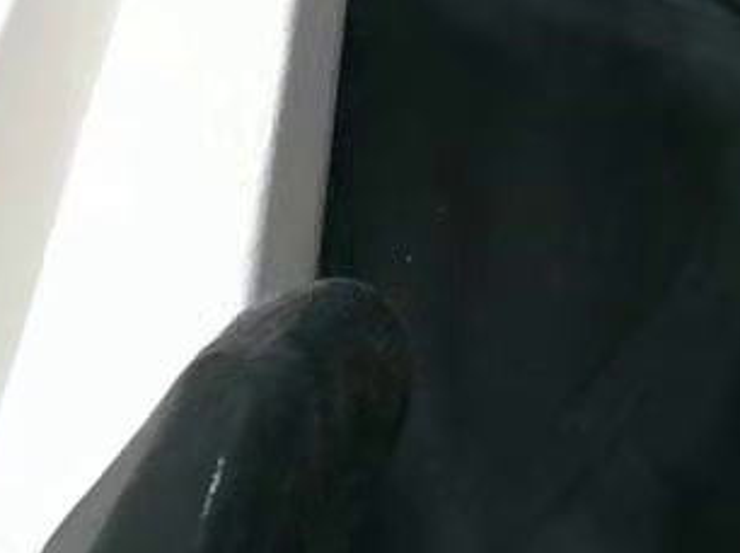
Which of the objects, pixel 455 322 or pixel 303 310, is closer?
pixel 303 310

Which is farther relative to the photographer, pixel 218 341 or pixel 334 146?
pixel 334 146

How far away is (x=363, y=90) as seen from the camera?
191 millimetres

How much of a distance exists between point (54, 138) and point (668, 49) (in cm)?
11.5

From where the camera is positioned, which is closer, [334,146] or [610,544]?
[610,544]

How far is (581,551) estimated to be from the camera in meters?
0.134

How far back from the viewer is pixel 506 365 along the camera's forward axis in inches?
6.02

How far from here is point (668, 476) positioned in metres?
0.139

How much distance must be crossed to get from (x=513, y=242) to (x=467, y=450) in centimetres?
4.0

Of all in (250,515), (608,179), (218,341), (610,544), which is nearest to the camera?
(250,515)

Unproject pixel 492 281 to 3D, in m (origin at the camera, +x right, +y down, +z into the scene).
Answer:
(0.020, 0.001, 0.162)

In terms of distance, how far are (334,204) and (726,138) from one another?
2.91 inches

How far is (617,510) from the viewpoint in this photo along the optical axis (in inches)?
5.39

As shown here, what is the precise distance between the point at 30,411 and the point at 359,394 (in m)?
0.065

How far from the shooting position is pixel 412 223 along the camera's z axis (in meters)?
0.171

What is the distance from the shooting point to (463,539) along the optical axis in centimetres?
13.8

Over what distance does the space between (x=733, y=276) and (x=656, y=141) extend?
0.105ft

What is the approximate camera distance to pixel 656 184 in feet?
0.564

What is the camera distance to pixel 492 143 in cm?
18.1

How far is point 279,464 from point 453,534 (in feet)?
0.252

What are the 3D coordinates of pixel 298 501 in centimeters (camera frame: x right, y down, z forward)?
(-0.5, 1.6, 6.9)

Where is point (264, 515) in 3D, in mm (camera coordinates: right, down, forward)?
(-7, 15, 64)

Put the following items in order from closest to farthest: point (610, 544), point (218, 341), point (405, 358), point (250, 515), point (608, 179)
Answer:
point (250, 515)
point (218, 341)
point (405, 358)
point (610, 544)
point (608, 179)
